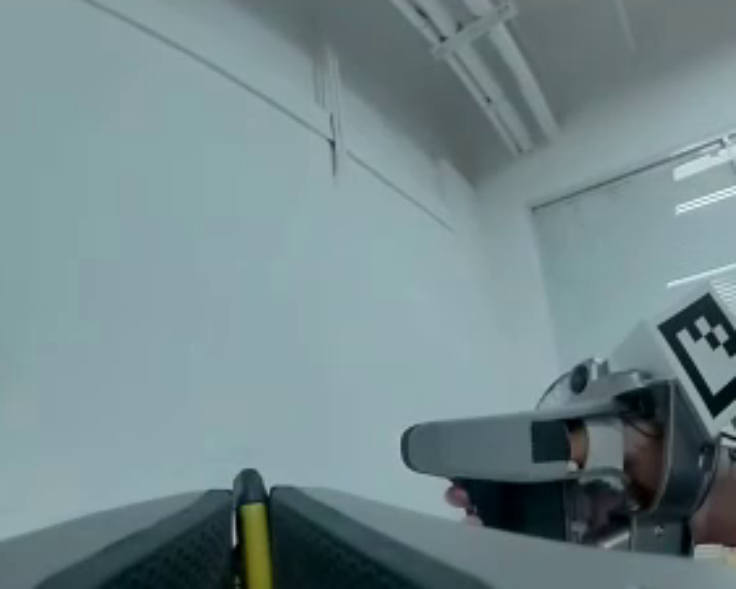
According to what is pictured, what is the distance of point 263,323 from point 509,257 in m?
1.663

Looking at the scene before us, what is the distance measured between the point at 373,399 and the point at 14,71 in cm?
117.7

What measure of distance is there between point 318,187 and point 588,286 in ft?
4.815

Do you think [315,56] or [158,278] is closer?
[158,278]

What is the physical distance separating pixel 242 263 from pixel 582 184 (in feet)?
6.199

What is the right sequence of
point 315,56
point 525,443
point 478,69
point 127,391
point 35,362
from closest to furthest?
point 525,443, point 35,362, point 127,391, point 315,56, point 478,69

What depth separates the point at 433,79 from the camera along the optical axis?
2.269 metres

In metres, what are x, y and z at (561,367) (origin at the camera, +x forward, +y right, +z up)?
(1.902, 0.935, -0.340)

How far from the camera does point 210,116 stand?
2.906ft

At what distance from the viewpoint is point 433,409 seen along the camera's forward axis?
4.568ft

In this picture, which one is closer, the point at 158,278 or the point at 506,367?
the point at 158,278

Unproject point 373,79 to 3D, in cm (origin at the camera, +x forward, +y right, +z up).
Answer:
(177.1, 6.4, 100.5)

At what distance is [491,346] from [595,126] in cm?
130.4

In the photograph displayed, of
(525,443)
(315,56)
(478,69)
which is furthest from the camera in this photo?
(478,69)

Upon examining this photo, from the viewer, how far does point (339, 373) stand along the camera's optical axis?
3.400ft

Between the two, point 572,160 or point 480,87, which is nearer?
point 480,87

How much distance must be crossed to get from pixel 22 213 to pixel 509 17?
177.0cm

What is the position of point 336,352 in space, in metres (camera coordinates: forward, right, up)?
(1.047, -0.080, -0.153)

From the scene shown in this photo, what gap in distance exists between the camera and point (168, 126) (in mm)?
774

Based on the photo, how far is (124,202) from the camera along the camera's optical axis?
64.7cm

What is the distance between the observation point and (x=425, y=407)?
135.0 cm

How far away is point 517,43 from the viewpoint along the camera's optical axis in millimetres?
2150

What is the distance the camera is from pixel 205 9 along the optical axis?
981 millimetres
